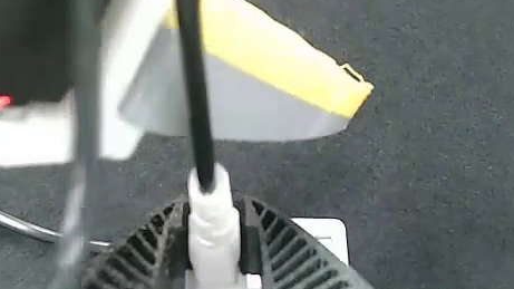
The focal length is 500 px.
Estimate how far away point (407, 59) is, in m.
0.25
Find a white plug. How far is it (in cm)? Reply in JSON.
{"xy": [216, 287], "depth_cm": 12.7}
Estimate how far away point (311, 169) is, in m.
0.22
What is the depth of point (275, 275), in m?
0.10
